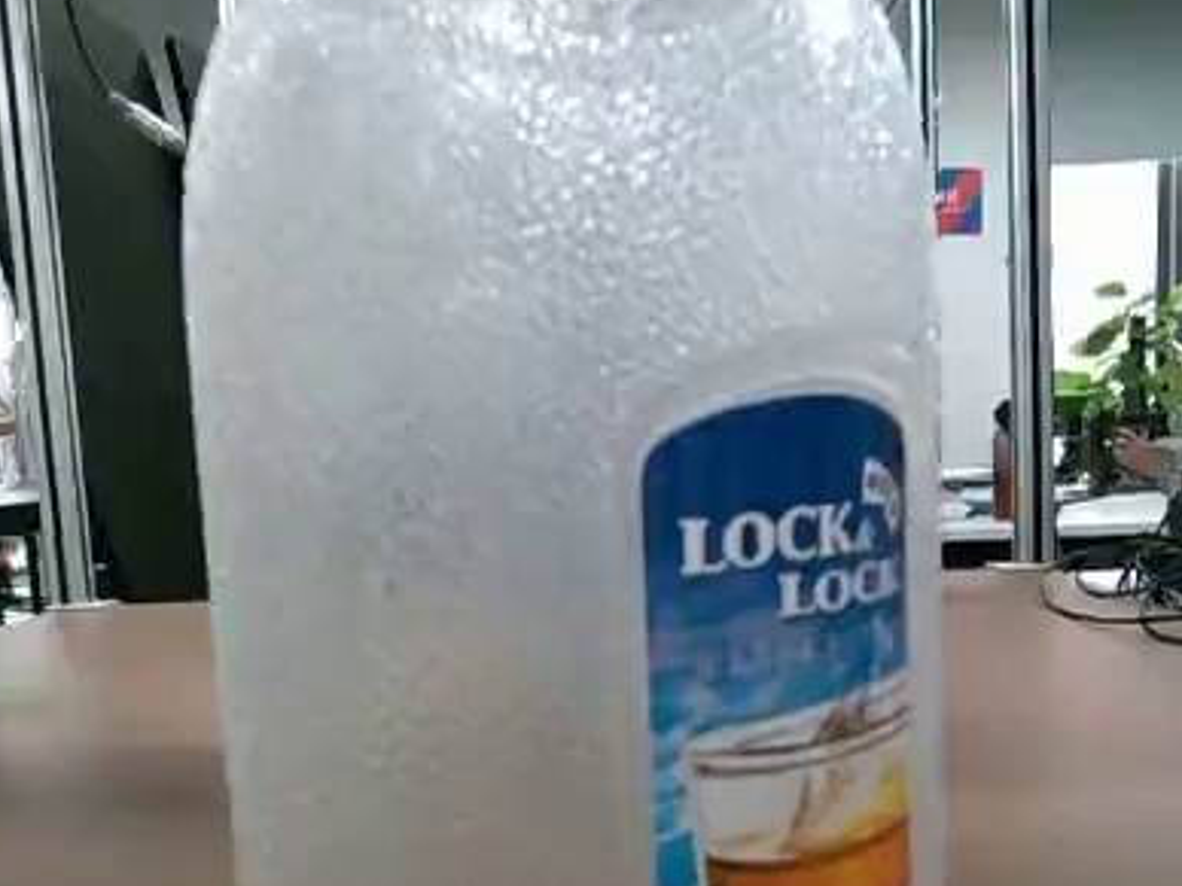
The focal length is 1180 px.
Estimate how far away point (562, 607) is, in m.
0.109
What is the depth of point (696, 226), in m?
0.107
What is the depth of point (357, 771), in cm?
11.6
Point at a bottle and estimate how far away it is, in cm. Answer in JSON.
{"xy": [565, 187], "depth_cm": 10.5}
